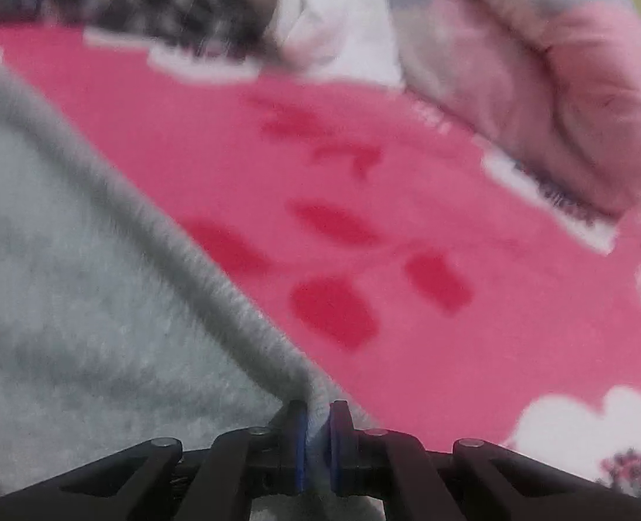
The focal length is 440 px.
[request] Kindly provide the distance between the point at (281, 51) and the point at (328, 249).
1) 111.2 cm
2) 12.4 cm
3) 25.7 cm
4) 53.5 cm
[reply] 3)
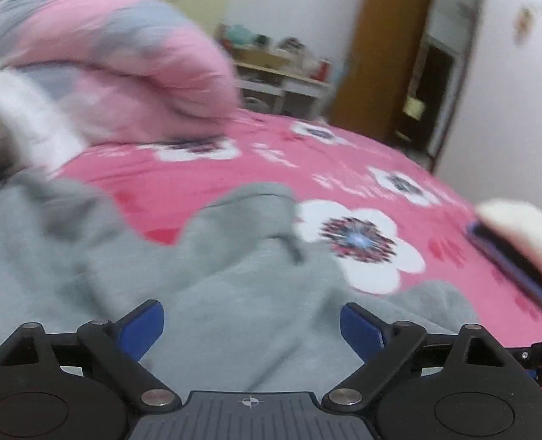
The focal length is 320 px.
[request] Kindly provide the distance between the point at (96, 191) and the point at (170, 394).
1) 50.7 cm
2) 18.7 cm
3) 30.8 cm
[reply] 3)
